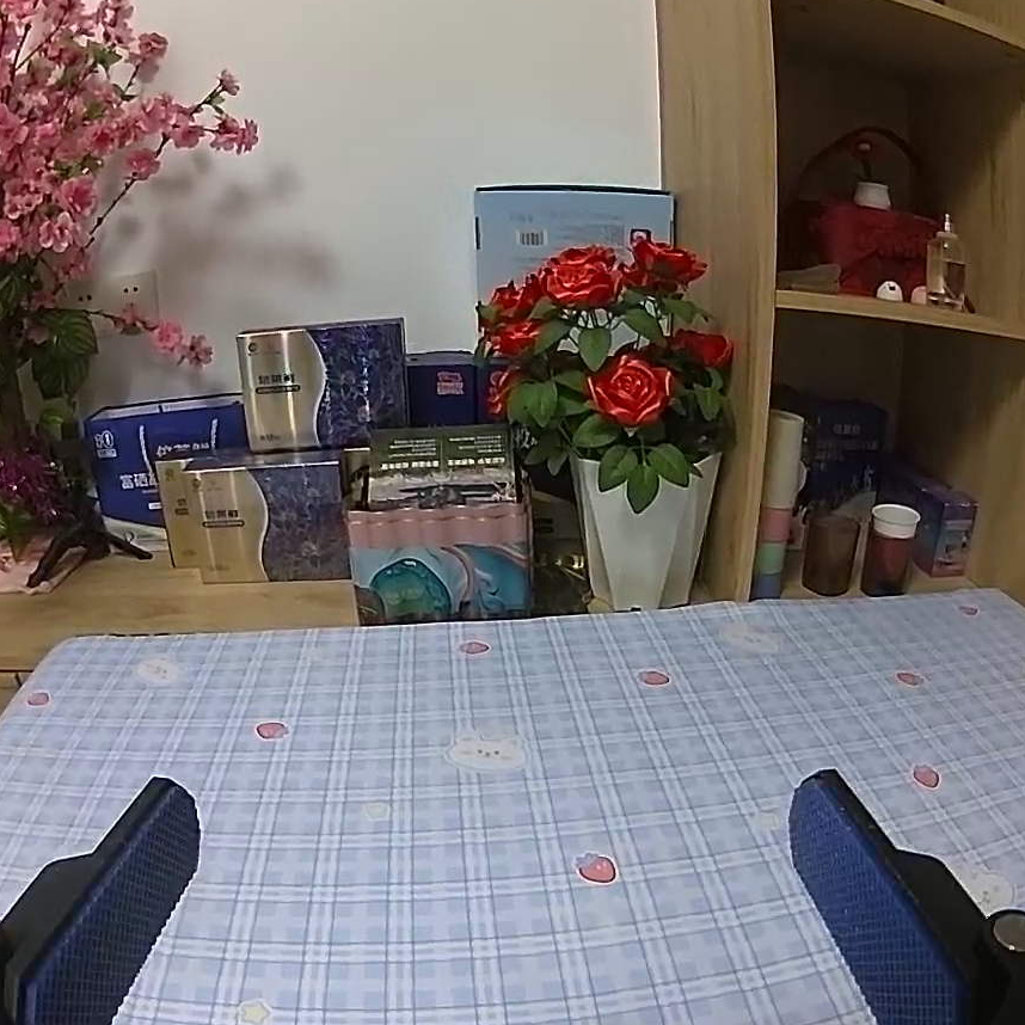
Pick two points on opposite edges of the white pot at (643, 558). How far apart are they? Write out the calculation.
Actual size ≈ 14.0 cm
Edges: (582, 534), (704, 532)
Apparent size = sqrt((704 - 582)^2 + (534 - 532)^2) = 122 px
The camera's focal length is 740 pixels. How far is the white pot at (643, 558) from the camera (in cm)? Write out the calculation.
Depth = focal length * actual size / apparent size = 740 * 14.0 / 122 = 84.9 cm
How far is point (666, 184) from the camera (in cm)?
93.1
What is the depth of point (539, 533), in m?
1.045
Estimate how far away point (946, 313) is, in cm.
67.7
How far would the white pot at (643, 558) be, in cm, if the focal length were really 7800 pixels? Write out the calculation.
Depth = focal length * actual size / apparent size = 7800 * 14.0 / 122 = 895.1 cm
